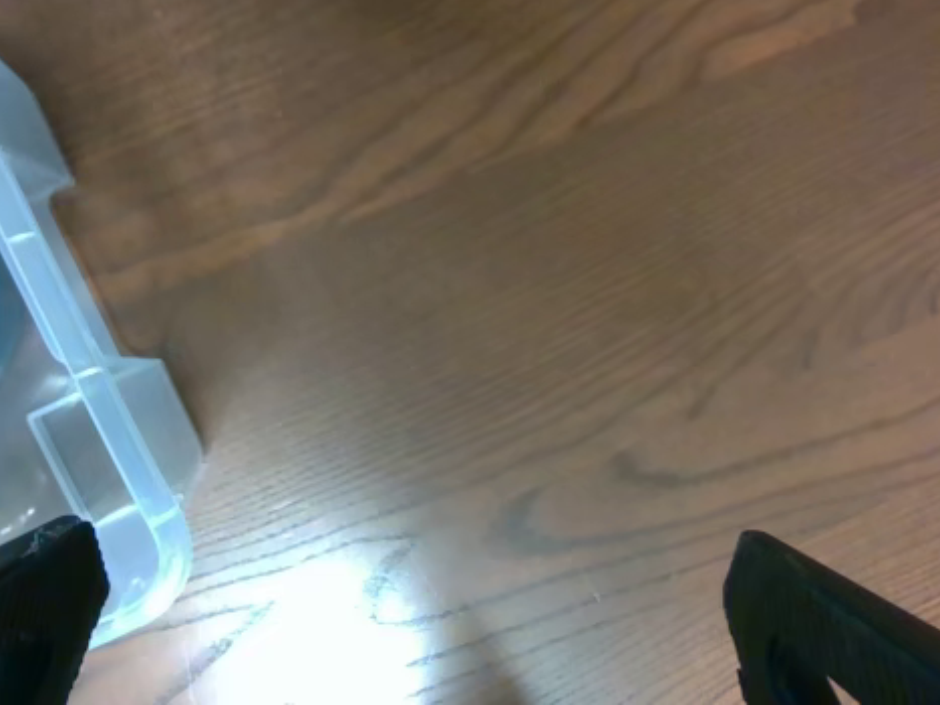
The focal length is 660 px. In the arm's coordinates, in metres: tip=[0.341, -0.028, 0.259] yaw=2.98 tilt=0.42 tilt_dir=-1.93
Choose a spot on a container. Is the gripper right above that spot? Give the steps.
Container: at (73, 434)
Where the gripper would land: (362, 397)
Offset right in the image: about -0.152 m
Offset up in the image: about -0.019 m
Image right, in the arm's axes = (cos(yaw), sin(yaw)) = (cos(2.98), sin(2.98)) = (-0.987, 0.161)
Image up, in the arm's axes = (-sin(yaw), cos(yaw)) = (-0.161, -0.987)
Move = offset right * image right + offset up * image up = -0.152 * (-0.987, 0.161) + (-0.019) * (-0.161, -0.987) = (0.153, -0.006) m
New position = tip + move = (0.341, -0.028) + (0.153, -0.006) = (0.494, -0.034) m
Length of the move = sqrt(0.153^2 + (-0.006)^2) = 0.153 m
Lined up (within 0.02 m)? 0.153 >= 0.02, so no
